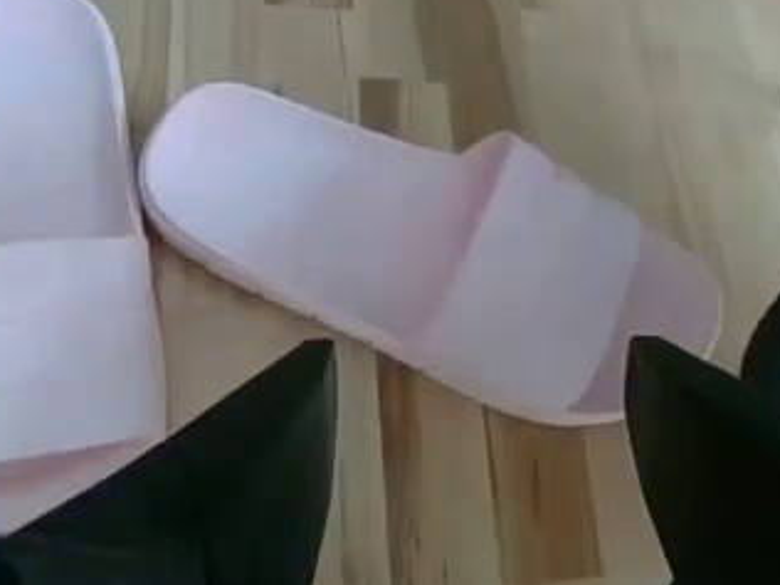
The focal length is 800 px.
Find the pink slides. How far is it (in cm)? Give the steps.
Pixel: (428, 270)
Endpoints: (379, 349), (482, 139)
Size in pixels = √((482 - 379)² + (349 - 139)²) = 234 px
True size ≈ 9.7 cm
Depth = focal length × true size / size in pixels = 800 × 9.7 / 234 = 33.2 cm
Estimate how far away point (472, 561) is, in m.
0.313
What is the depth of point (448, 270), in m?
0.303
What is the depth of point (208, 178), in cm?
31.5
